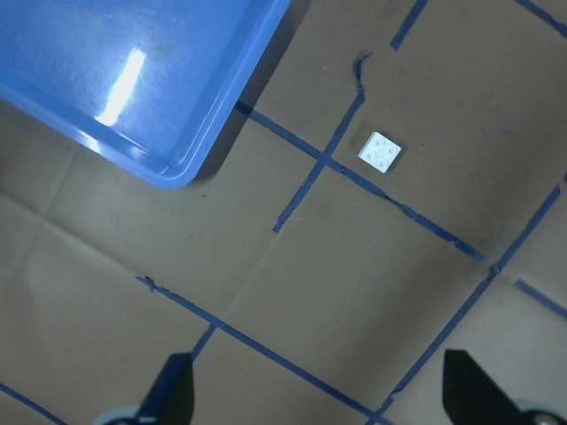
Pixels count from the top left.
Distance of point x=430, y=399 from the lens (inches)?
20.3 inches.
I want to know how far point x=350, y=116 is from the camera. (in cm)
44.7 centimetres.
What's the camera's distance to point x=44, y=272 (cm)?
50.6 centimetres.
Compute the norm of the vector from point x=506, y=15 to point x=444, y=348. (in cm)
38.0 centimetres.
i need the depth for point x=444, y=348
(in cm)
50.0 centimetres.
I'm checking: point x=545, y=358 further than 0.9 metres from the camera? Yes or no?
No.
